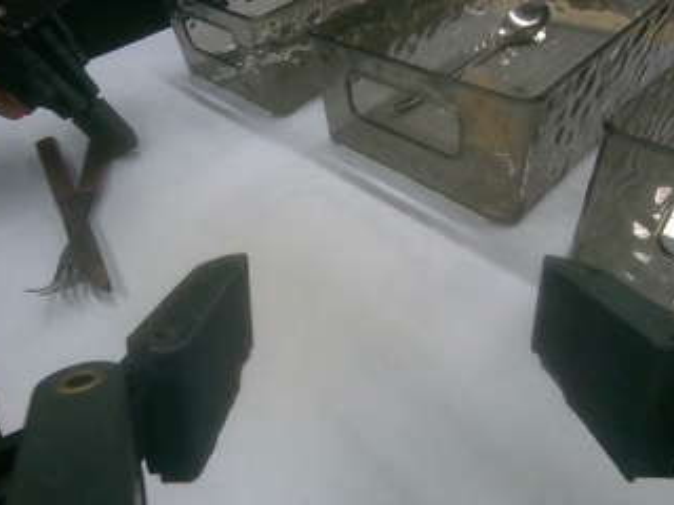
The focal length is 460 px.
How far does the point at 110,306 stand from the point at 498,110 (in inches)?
8.65

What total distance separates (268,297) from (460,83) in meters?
0.14

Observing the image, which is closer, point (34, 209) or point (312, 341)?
point (312, 341)

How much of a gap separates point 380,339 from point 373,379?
0.066 ft

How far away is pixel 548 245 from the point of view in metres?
0.23

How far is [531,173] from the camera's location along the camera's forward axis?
0.23 m

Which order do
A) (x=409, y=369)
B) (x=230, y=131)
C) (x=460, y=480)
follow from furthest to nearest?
1. (x=230, y=131)
2. (x=409, y=369)
3. (x=460, y=480)

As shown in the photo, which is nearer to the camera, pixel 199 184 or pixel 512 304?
pixel 512 304

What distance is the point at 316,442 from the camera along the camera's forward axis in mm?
182

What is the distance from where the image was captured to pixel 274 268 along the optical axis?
0.25 m

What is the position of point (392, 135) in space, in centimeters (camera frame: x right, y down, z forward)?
(3.3, -6.9, 26.9)

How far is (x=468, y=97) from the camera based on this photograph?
8.23 inches

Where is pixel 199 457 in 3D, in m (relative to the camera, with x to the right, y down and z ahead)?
(-0.022, 0.033, 0.073)

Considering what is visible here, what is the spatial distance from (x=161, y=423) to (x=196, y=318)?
0.02 meters

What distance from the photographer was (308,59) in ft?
1.14

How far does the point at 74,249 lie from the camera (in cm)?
28.3

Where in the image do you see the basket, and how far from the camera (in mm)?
(453, 99), 216 mm

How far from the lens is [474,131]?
21.9cm
